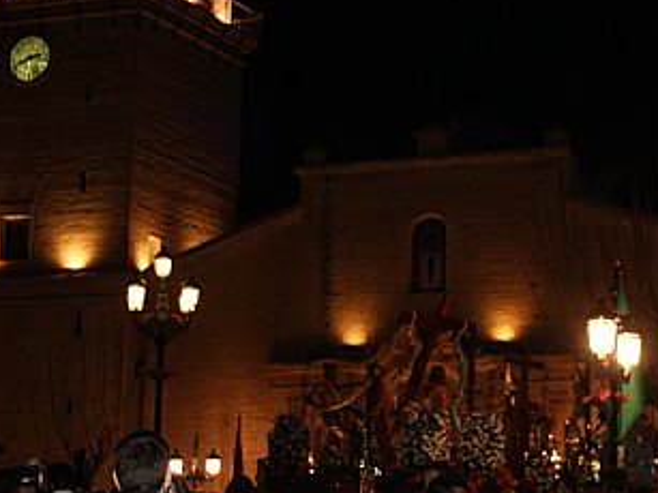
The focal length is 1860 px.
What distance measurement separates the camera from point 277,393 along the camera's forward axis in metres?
51.1

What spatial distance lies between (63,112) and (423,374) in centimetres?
1440

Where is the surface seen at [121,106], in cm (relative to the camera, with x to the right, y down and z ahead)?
(-598, -405, 5385)

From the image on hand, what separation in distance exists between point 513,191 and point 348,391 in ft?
22.9

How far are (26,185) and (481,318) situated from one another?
1427 cm

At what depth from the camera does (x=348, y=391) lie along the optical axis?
163 feet

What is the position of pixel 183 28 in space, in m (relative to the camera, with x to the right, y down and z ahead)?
(-4.37, -6.53, 55.89)

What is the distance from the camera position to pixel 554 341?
48327 mm

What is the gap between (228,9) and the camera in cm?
5960

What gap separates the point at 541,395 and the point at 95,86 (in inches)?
639

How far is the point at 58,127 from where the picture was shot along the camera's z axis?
180ft

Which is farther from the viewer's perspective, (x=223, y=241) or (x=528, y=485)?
(x=223, y=241)

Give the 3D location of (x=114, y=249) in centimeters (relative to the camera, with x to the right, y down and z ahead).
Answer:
(-603, 9, 5279)

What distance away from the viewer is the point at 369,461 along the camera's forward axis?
15.2 meters

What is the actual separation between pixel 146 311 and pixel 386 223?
25.6 meters

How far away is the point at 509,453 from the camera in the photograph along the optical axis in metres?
41.0

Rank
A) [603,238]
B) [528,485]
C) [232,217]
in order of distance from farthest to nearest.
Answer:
[232,217] → [603,238] → [528,485]

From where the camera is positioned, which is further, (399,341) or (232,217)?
(232,217)

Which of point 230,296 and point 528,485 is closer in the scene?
point 528,485

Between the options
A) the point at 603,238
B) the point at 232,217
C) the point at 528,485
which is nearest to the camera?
the point at 528,485

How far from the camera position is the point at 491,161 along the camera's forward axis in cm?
5045

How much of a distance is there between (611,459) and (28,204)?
1329 inches

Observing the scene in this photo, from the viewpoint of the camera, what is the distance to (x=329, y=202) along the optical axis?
52.4 metres
